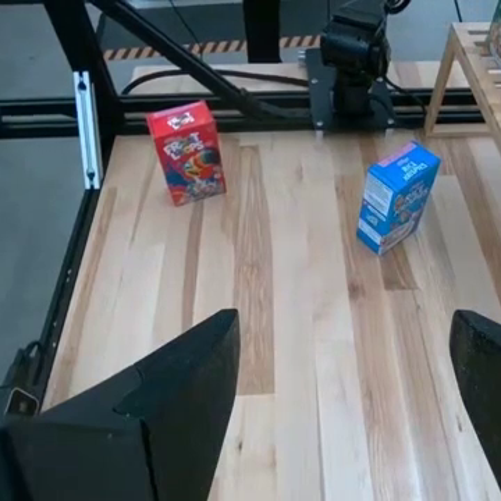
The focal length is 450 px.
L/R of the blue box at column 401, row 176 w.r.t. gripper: Right.
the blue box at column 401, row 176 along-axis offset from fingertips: 38.3 cm.
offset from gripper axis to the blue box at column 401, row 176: Right 9.3 cm; down 3.4 cm.
